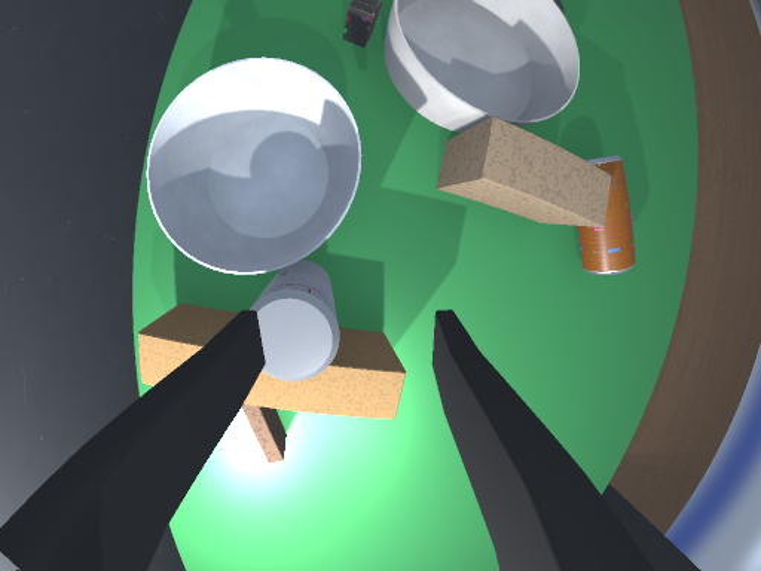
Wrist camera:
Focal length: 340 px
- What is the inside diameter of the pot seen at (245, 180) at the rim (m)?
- Approximately 0.143 meters
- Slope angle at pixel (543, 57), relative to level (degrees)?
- Approximately 85 degrees
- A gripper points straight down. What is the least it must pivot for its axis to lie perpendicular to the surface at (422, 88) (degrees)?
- Approximately 86 degrees
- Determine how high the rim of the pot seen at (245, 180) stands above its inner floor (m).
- Approximately 0.081 meters
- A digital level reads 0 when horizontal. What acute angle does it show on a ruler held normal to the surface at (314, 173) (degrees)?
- Approximately 90 degrees
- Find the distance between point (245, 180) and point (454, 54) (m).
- Approximately 0.236 meters
